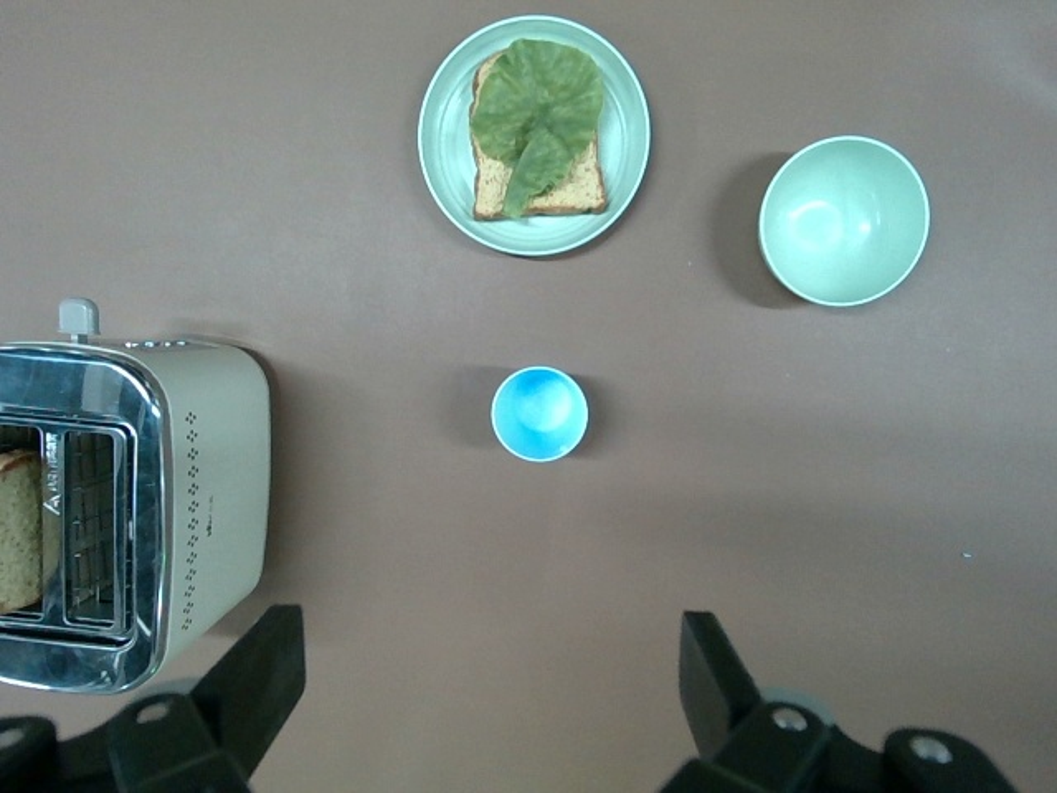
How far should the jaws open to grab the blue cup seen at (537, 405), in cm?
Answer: 8.3 cm
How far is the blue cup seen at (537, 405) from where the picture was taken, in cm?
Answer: 58.8 cm
